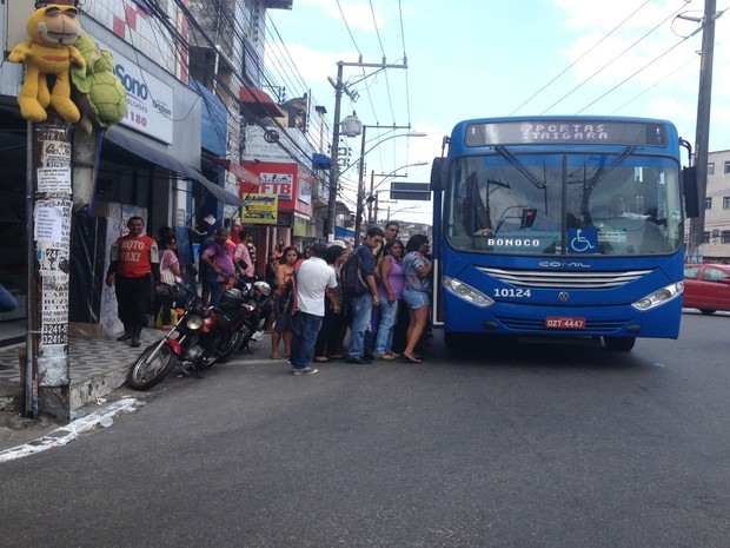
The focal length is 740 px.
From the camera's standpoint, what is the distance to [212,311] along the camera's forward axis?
329 inches

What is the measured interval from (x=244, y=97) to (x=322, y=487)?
85.4ft

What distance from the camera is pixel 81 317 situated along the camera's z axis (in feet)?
33.5

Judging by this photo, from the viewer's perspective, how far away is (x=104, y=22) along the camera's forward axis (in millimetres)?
12062

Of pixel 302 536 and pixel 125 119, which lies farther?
pixel 125 119

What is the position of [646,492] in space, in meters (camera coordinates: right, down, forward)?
(1.67, 1.29, 4.38)

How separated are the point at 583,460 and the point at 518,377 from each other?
3.33 m

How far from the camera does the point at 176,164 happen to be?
10.4 m

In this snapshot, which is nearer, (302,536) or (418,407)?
(302,536)

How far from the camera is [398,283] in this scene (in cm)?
972

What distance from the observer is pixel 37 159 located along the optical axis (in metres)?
5.93

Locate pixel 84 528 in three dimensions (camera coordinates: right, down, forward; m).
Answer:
(-1.42, 1.28, 3.73)

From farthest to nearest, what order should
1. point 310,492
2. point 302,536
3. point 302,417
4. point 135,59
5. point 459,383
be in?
point 135,59 > point 459,383 > point 302,417 > point 310,492 > point 302,536

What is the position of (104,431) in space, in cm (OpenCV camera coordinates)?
(-206, 125, 584)

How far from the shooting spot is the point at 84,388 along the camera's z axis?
6.72m

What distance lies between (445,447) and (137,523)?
2336 millimetres

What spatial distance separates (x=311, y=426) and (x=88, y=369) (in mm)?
2868

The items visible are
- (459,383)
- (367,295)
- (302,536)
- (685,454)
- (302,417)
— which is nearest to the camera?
(302,536)

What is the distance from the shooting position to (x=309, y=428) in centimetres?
588

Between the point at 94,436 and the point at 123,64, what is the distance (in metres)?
7.14

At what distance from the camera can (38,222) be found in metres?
5.92

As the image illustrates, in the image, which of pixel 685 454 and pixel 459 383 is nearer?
pixel 685 454

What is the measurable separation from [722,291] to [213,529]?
1862 centimetres
